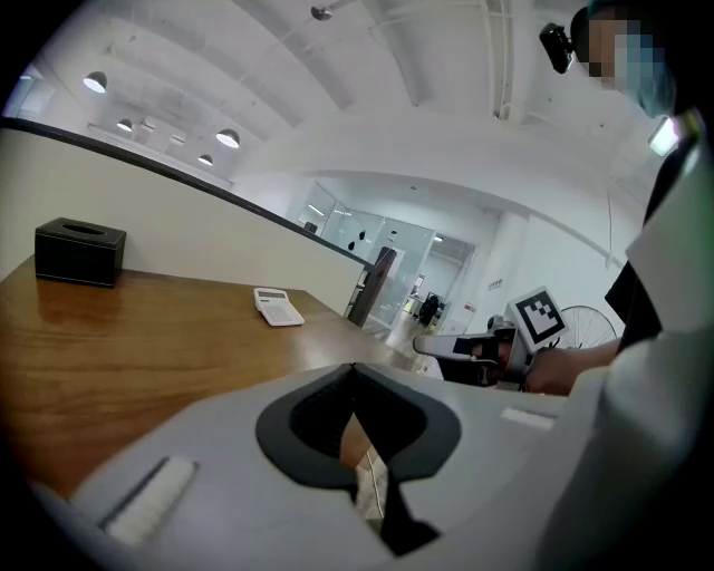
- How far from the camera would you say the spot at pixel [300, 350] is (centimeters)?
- Its depth is about 36.1 cm.
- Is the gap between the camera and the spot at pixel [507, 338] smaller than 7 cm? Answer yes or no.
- no
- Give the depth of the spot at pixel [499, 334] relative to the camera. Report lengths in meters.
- Maybe 0.164 m.
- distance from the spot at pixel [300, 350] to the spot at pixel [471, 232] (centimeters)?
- ~383.2 cm
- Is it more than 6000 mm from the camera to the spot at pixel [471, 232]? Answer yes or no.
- no
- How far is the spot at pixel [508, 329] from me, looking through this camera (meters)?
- I'd estimate 0.156 m.
